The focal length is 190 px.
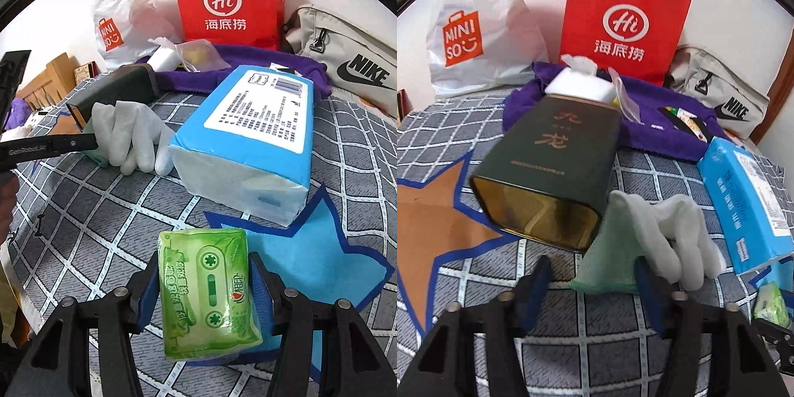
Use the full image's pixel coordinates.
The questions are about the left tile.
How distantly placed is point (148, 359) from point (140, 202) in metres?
0.13

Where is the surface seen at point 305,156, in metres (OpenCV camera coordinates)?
(0.062, -0.025, 0.094)

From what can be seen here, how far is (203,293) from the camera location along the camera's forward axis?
8.7cm

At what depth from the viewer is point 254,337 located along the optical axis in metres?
0.08

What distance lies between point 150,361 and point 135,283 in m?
0.07

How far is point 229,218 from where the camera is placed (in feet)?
0.46

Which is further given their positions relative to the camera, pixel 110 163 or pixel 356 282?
pixel 110 163

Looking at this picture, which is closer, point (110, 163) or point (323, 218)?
point (323, 218)

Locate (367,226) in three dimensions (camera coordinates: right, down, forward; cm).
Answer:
(14.0, 2.1, 10.8)

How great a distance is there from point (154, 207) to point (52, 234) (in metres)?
0.12

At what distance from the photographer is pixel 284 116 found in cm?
11.2

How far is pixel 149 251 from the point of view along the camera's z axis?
13.2cm

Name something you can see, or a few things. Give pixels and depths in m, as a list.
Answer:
- green tissue pack [207, 293]: 0.087 m
- blue star mat [318, 269]: 0.105 m
- big blue tissue package [248, 138]: 0.104 m

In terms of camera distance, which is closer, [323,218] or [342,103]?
[323,218]

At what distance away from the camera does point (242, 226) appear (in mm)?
134

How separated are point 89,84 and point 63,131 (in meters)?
0.24

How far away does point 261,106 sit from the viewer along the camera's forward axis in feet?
0.39

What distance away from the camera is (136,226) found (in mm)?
145
